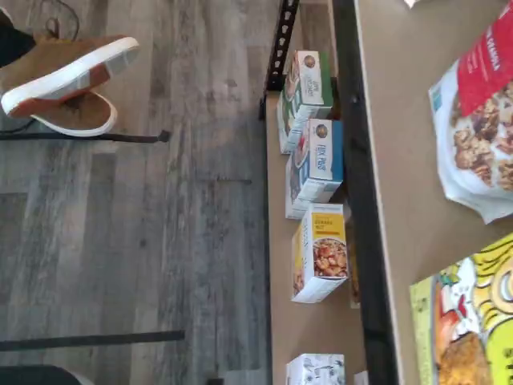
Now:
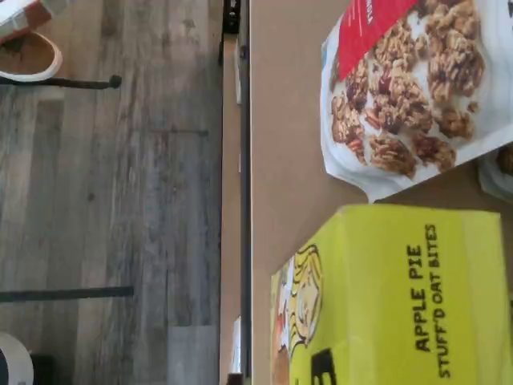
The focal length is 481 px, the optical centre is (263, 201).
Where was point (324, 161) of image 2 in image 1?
[443, 187]
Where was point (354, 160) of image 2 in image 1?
[480, 183]
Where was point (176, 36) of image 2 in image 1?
[220, 94]
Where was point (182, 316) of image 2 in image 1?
[232, 360]
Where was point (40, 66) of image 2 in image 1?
[97, 122]
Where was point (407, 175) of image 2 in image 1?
out of view
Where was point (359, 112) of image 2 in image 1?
[490, 141]
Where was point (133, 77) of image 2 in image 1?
[181, 131]
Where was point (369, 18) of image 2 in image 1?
[496, 66]
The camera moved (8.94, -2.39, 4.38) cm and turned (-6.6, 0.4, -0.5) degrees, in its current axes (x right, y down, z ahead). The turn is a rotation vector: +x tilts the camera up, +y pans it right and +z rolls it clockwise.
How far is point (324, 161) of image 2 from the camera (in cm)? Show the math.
In image 1: (443, 187)
Lens distortion: small
Without the rotation = (443, 187) rotated by (6.6, -0.4, 0.5) degrees = (441, 133)
Shift in x = 441 − 324 = 117 px
Pixels from centre = 441 − 263 = 178 px
Depth = (focal length × move right − pixels from centre × move ahead) ÷ shift = (481 × 8.94 − 178 × 4.38) ÷ 117 = (4300.14 − 779.64) ÷ 117 = 3520.5 ÷ 117 = 30.1 cm
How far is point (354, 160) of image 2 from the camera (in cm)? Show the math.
In image 1: (480, 183)
Lens distortion: small
Without the rotation = (480, 183) rotated by (6.6, -0.4, 0.5) degrees = (479, 129)
Shift in x = 479 − 354 = 125 px
Pixels from centre = 479 − 263 = 216 px
Depth = (focal length × move right − pixels from centre × move ahead) ÷ shift = (481 × 8.94 − 216 × 4.38) ÷ 125 = (4300.14 − 946.08) ÷ 125 = 3354.06 ÷ 125 = 26.8 cm
